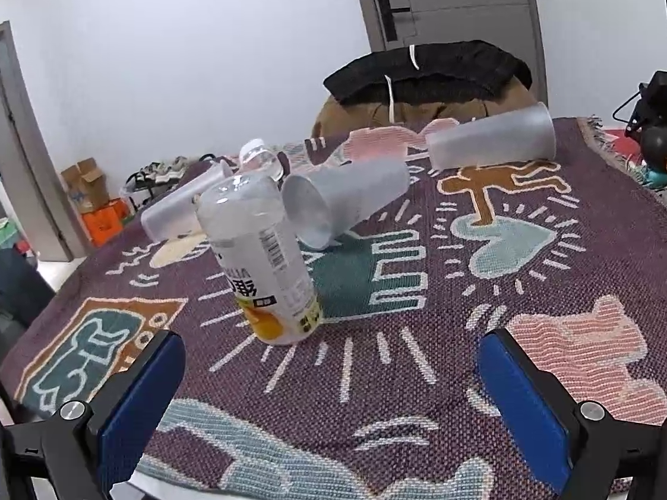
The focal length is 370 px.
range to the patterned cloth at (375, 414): 21 centimeters
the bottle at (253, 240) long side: 14 centimeters
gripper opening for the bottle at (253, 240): 6 centimeters
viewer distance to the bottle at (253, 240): 24 centimeters
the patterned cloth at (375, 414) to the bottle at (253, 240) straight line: 14 centimeters
